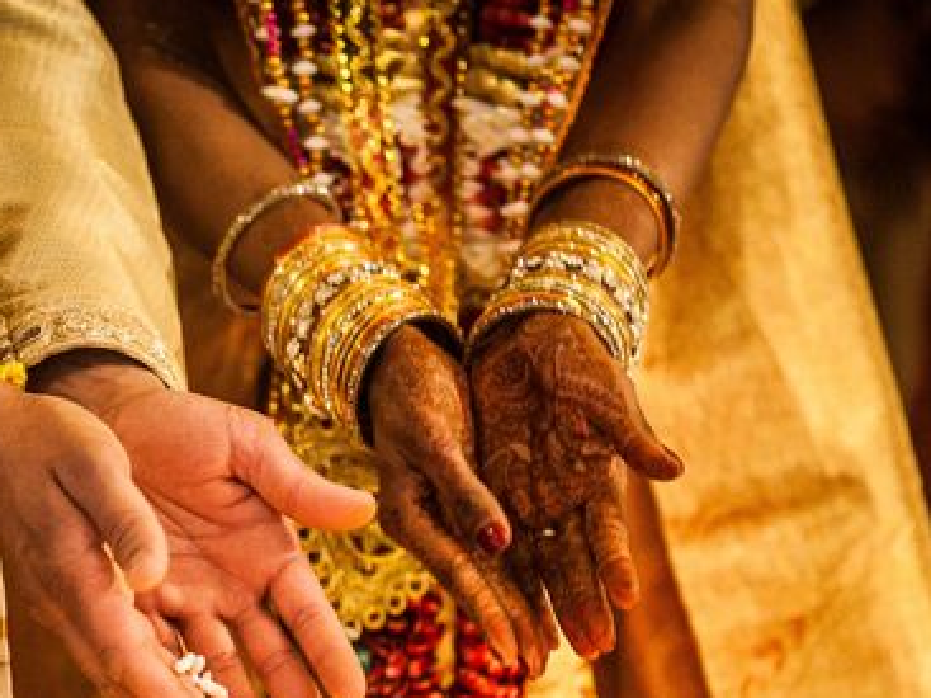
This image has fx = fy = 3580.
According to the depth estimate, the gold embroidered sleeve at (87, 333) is 1.72 meters from the camera.
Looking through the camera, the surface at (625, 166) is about 1.88 meters away.
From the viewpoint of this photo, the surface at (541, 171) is 1.92 meters away.
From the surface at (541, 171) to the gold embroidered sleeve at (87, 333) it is 0.33 meters.
